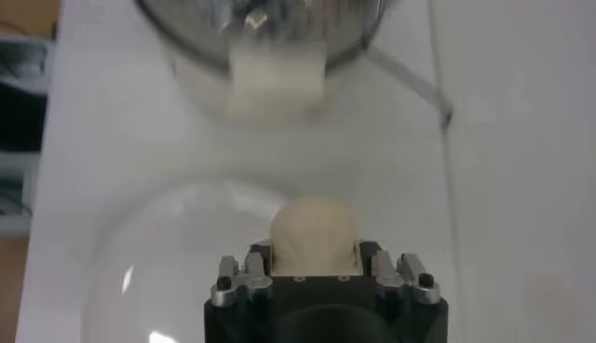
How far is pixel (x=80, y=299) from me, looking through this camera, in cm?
37.7 cm.
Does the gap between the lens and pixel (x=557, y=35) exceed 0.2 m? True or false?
True.
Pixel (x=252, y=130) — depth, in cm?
46.1 cm.
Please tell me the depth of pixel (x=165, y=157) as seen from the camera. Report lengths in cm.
43.1 cm.
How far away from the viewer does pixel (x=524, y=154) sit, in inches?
14.6 in.
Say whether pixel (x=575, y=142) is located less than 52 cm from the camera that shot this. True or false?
True.
